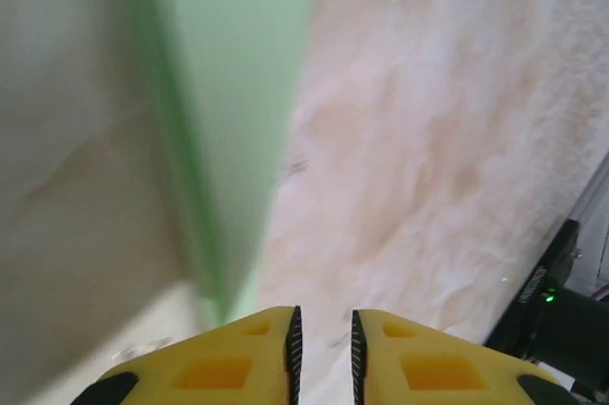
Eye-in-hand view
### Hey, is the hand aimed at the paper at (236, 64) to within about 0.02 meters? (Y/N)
N

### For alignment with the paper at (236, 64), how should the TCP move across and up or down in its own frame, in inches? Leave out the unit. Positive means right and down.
-1, -2

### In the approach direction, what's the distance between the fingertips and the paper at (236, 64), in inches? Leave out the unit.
1

